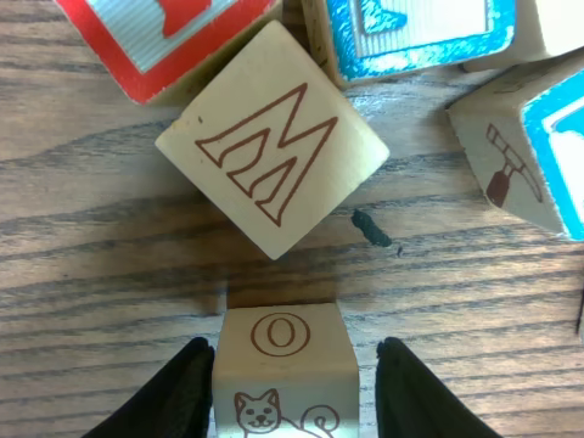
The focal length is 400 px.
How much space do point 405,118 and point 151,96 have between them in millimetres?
60

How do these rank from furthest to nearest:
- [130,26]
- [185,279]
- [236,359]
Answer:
[185,279], [236,359], [130,26]

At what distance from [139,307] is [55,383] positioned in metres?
0.036

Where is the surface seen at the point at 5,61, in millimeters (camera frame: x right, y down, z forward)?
(-66, -36, 90)

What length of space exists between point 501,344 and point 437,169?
0.057m

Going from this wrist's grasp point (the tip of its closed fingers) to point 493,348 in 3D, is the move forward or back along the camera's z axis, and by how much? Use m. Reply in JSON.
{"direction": "forward", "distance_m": 0.020}

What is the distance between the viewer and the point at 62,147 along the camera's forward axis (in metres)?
0.096

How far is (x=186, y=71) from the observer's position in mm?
63

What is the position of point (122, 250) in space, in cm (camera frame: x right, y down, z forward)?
(-4.4, 0.8, 10.3)

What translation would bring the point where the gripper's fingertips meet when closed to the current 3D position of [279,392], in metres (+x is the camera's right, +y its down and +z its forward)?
(-0.001, 0.001, -0.017)

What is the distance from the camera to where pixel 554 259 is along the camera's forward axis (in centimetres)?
10.8

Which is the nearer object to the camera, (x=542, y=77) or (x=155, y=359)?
(x=542, y=77)

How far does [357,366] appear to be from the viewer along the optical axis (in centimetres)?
8.0

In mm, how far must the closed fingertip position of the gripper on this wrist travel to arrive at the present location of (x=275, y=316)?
11

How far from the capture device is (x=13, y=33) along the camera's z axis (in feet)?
0.291

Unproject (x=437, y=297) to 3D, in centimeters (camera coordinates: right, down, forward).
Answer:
(4.0, 2.2, 11.0)

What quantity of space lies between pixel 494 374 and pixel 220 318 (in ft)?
0.271

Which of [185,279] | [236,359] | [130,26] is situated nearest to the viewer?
[130,26]

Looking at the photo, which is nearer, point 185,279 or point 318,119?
point 318,119

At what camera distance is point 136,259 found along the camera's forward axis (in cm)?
10.4

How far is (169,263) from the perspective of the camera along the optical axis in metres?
0.104

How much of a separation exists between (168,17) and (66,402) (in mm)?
111

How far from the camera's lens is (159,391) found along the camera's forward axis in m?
0.068

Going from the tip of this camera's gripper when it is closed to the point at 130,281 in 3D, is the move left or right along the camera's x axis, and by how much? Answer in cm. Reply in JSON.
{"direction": "left", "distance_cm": 4.2}

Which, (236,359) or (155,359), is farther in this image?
(155,359)

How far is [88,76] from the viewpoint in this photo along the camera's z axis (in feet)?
0.300

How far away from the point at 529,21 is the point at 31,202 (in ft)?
0.374
